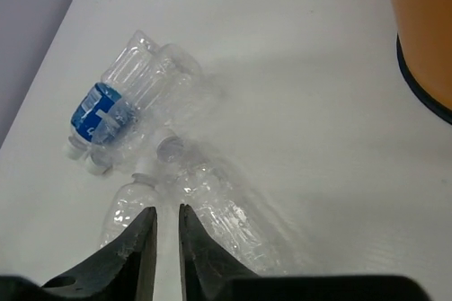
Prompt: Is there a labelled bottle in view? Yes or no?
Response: yes

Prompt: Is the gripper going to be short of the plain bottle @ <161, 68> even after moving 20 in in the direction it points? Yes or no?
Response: no

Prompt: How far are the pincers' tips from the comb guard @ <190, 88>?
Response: comb guard not visible

